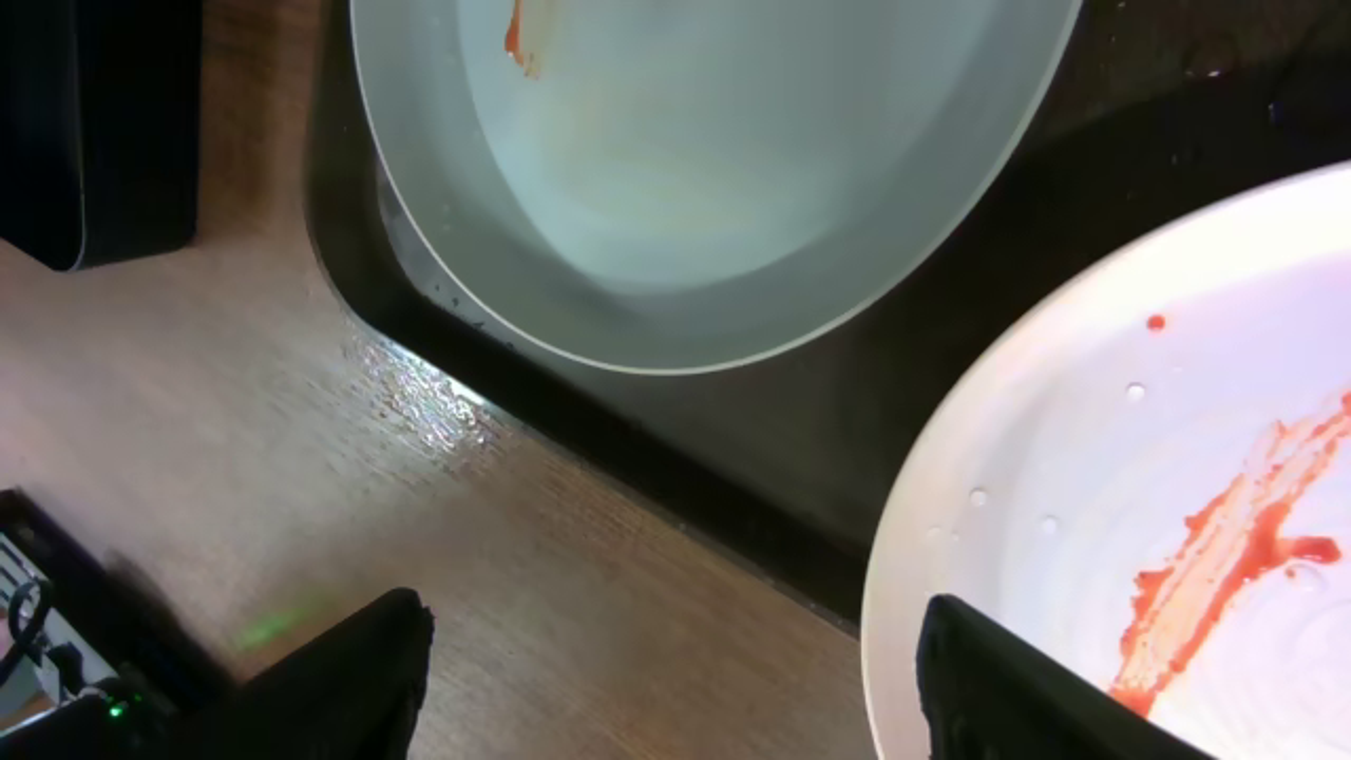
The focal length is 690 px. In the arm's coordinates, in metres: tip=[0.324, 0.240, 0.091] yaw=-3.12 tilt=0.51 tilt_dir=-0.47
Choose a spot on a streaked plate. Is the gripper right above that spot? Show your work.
Streaked plate: pixel (1183, 486)
Spot straight below the gripper: (837, 445)
Error right in the image ≈ 0.073 m
Error up in the image ≈ 0.004 m
Image right, in the arm's axes = (cos(yaw), sin(yaw)) = (cos(-3.12), sin(-3.12)) = (-1.000, -0.022)
Image up, in the arm's axes = (-sin(yaw), cos(yaw)) = (0.022, -1.000)
Move = error right · image right + error up · image up = 0.073 · (-1.000, -0.022) + 0.004 · (0.022, -1.000) = (-0.073, -0.006) m
Target = tip + move = (0.324, 0.240) + (-0.073, -0.006) = (0.251, 0.234) m
Distance to move = √((-0.073)² + (-0.006)²) = 0.073 m
Lined up (within 0.02 m)? 0.073 ≥ 0.02, so no
